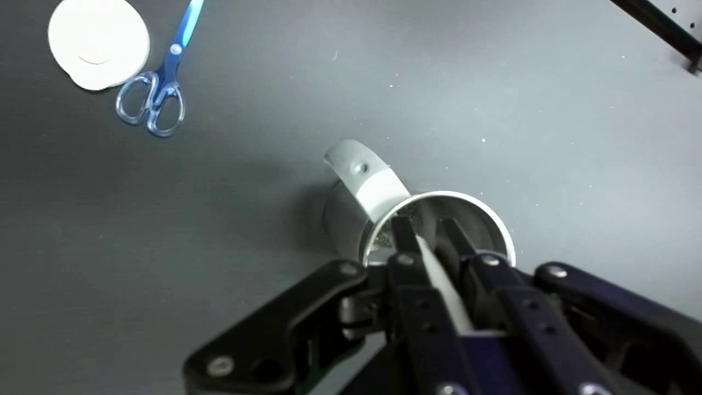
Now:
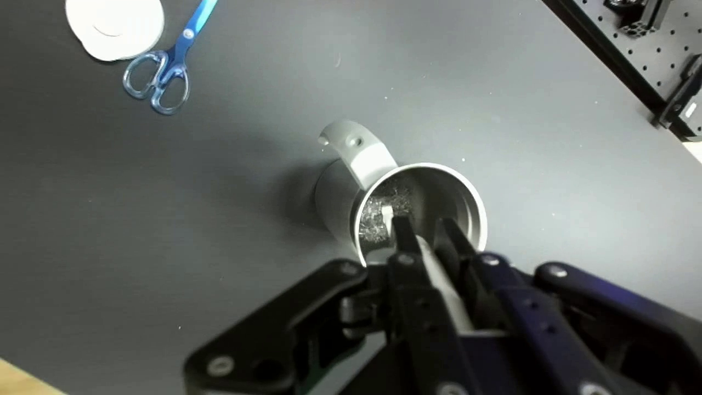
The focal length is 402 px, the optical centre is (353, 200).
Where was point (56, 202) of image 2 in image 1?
[67, 241]
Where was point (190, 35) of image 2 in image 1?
[177, 50]
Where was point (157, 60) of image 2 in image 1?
[147, 82]
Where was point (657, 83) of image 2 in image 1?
[690, 25]
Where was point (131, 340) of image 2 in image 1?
[161, 373]
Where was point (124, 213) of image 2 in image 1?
[136, 244]
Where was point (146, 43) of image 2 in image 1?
[134, 66]
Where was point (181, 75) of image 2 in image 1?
[174, 94]
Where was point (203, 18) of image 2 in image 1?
[189, 30]
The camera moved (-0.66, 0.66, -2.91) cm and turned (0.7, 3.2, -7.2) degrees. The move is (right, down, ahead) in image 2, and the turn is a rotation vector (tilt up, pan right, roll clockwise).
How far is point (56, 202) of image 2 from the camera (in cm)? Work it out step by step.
In image 1: (67, 241)
Lens distortion: small
With the camera's turn undone = (67, 241) rotated by (-0.7, -3.2, 7.2) degrees = (28, 209)
Disparity in x = 28 - 56 = -28 px
Pixels from centre = 28 - 353 = -325 px
Depth = (focal length * move right - pixels from centre * move ahead) / disparity = (402 * (-0.66) - (-325) * (-2.91)) / (-28) = (-265.32 - 945.75) / (-28) = -1211.07 / (-28) = 43.3 cm
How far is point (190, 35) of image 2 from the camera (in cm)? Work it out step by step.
In image 1: (177, 50)
Lens distortion: small
With the camera's turn undone = (177, 50) rotated by (-0.7, -3.2, 7.2) degrees = (171, 29)
Disparity in x = 171 - 190 = -19 px
Pixels from centre = 171 - 353 = -182 px
Depth = (focal length * move right - pixels from centre * move ahead) / disparity = (402 * (-0.66) - (-182) * (-2.91)) / (-19) = (-265.32 - 529.62) / (-19) = -794.94 / (-19) = 41.8 cm
